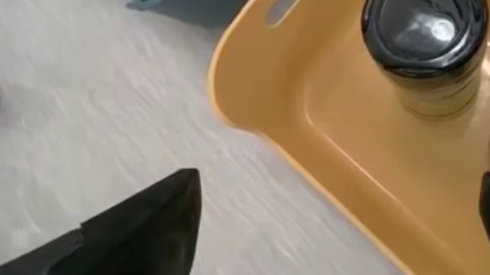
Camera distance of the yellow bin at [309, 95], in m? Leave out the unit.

0.275

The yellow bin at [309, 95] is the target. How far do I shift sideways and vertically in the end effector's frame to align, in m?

left 0.004, down 0.033

